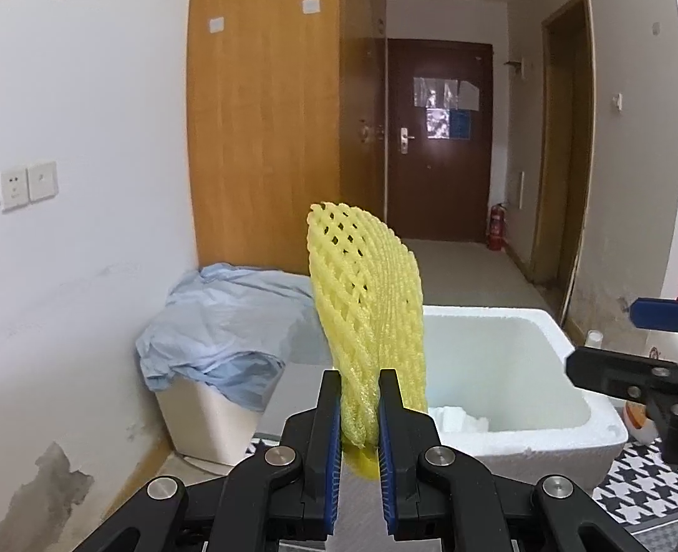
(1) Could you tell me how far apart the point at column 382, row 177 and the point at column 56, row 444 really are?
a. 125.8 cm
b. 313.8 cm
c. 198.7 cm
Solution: b
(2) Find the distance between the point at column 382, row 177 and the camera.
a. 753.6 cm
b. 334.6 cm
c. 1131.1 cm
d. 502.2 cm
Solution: b
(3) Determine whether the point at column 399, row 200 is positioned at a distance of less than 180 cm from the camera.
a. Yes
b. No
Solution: b
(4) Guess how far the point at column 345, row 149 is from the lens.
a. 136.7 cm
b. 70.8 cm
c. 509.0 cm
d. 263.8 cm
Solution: a
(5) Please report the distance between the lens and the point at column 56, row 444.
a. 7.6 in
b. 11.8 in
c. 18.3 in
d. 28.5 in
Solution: d
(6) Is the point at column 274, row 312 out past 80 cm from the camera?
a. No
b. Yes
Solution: b
